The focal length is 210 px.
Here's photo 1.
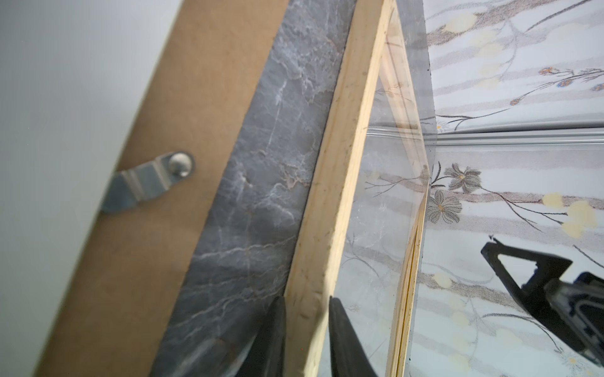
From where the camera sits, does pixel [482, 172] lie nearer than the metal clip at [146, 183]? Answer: no
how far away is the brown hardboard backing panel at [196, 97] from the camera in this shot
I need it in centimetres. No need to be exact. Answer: Close to 6 centimeters.
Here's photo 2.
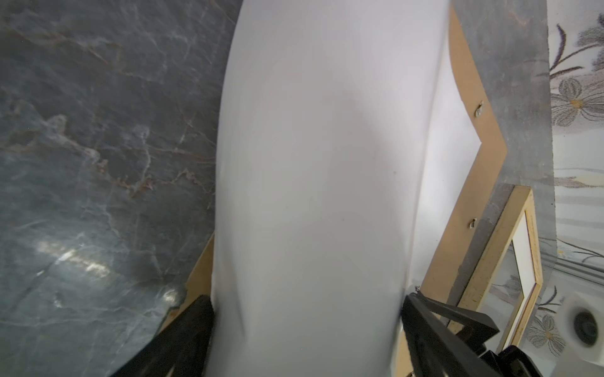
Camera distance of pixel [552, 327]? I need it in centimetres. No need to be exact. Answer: About 64 centimeters.
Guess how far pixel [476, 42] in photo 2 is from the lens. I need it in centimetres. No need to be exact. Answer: It's roughly 22 centimeters from the lens.
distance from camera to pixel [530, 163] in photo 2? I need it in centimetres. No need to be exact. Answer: Somewhere near 37 centimeters.
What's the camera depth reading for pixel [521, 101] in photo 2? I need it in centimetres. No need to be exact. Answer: Its depth is about 30 centimeters.
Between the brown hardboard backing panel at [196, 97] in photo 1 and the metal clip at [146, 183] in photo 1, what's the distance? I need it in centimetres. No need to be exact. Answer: Estimated: 3 centimeters.
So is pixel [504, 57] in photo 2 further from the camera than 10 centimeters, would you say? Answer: yes
